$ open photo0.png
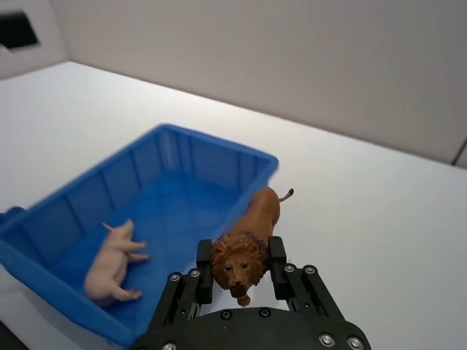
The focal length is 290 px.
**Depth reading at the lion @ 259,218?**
0.18 metres

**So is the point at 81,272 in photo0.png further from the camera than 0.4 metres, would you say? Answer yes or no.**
no

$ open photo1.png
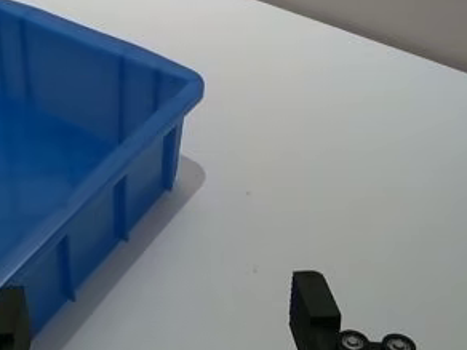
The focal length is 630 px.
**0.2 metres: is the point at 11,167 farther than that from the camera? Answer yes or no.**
yes

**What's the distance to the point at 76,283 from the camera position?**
0.31 metres

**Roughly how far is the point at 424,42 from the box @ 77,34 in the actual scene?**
0.30 metres

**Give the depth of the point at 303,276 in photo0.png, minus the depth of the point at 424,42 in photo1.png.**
-0.38 metres

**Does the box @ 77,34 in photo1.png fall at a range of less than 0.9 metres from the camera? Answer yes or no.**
yes

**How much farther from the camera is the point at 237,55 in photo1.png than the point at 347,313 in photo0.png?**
0.22 metres

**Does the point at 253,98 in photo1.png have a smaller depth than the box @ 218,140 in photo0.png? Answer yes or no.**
no

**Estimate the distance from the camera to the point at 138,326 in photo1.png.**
0.31 metres

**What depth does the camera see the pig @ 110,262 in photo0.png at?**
0.27 metres

